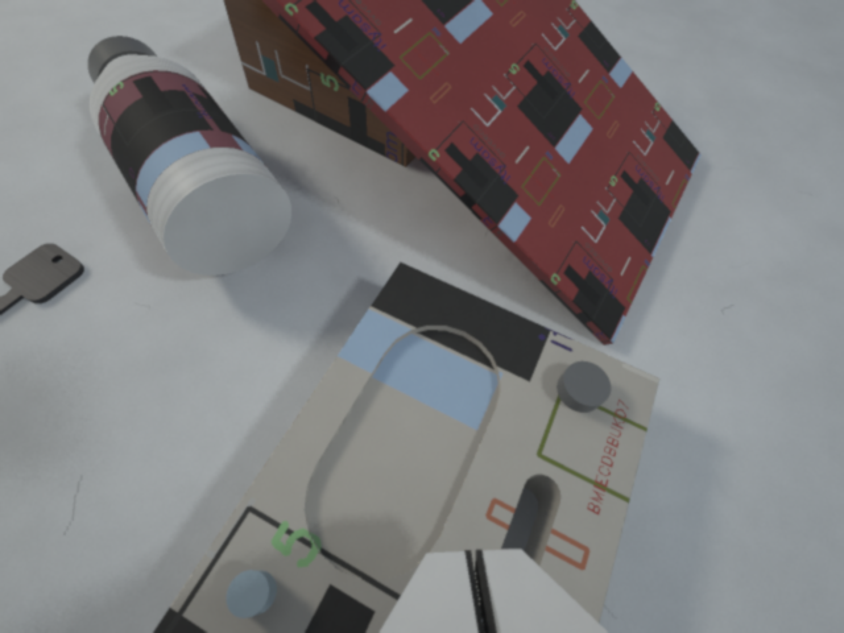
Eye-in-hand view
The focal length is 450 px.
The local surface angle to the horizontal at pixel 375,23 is 27 degrees.
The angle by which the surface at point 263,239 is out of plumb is 0 degrees.
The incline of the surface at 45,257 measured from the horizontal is 1 degree.
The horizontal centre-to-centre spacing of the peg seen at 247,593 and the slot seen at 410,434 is 54 millimetres.
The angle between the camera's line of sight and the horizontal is 60 degrees.
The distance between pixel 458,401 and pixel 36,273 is 169 millimetres.
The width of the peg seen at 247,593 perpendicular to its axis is 9 millimetres.
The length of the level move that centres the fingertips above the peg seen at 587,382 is 63 millimetres.
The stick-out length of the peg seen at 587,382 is 7 millimetres.
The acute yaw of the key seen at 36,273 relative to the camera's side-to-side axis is 57 degrees.
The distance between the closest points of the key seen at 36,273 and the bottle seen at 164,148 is 34 millimetres.
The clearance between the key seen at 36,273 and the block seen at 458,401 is 113 millimetres.
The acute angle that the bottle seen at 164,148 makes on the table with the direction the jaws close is 56 degrees.
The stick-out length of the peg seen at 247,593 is 9 millimetres.
